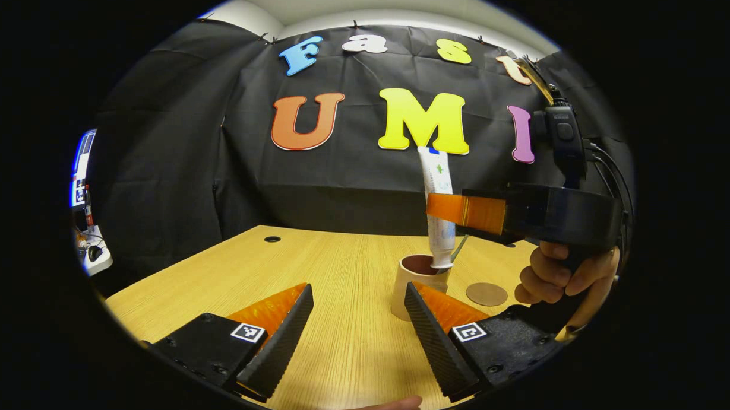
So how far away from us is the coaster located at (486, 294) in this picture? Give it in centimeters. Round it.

27 cm

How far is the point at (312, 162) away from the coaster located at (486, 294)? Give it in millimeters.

660 mm

